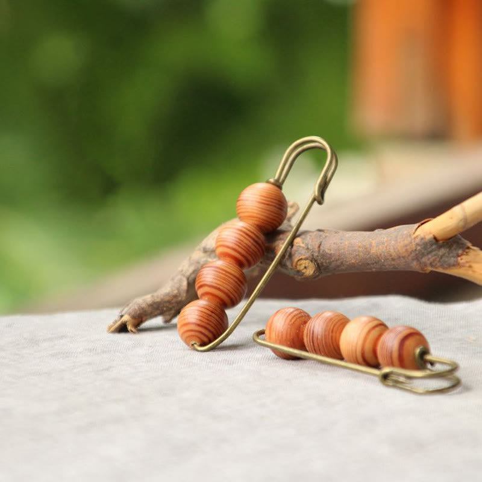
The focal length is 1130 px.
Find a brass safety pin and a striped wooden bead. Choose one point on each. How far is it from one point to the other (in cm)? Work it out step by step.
Brass safety pin: at (288, 240), depth ≈ 27.8 cm
Striped wooden bead: at (201, 322), depth ≈ 26.9 cm
Offset across the image ≈ 2.9 cm
Depth offset = 27.8 − 26.9 = 0.9 cm
Distance = √(offset across the image² + depth offset²) = √(2.9² + 0.9²) = 3.0 cm
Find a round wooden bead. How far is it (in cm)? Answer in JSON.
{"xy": [221, 283], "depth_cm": 27.3}
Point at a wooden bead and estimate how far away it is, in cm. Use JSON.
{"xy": [362, 340], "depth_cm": 24.6}
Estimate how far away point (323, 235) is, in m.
0.279
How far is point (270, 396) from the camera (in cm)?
23.6
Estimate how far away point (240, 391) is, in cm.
23.9
